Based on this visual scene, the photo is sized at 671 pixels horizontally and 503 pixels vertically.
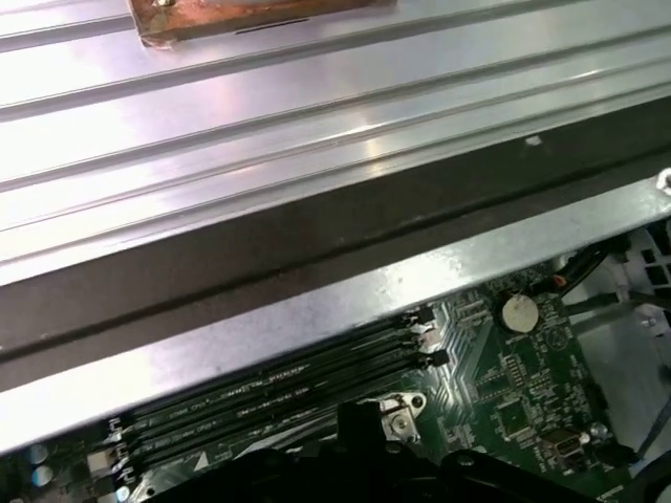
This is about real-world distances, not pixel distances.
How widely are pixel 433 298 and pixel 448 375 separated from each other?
167 mm

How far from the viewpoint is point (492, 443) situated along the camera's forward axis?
207 millimetres

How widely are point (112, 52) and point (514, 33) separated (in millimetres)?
246

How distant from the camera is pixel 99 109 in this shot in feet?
0.73

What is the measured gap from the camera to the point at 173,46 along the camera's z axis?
235 millimetres

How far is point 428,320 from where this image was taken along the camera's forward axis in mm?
195

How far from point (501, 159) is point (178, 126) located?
0.21 meters

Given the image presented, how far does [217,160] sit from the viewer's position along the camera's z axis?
0.23m

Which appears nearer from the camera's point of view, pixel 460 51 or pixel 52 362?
pixel 52 362

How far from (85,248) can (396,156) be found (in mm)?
175

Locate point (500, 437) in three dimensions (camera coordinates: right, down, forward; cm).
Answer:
(8.4, 9.1, 20.8)

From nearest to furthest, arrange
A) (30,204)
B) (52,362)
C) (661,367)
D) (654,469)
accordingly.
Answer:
(52,362), (654,469), (30,204), (661,367)

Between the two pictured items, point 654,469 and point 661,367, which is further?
point 661,367

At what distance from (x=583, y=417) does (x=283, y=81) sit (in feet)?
0.82

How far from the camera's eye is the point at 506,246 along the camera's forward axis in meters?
0.06

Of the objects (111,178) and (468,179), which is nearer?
(468,179)

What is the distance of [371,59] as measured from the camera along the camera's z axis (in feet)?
0.83

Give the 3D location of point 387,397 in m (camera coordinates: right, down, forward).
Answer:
(0.025, 0.067, 0.198)

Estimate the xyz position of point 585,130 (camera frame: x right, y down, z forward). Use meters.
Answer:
(0.039, -0.020, 0.064)

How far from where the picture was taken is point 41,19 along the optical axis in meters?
0.23

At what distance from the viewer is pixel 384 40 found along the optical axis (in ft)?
0.84

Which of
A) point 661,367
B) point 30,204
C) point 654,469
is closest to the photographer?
point 654,469

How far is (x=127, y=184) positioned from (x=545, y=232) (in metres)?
0.21
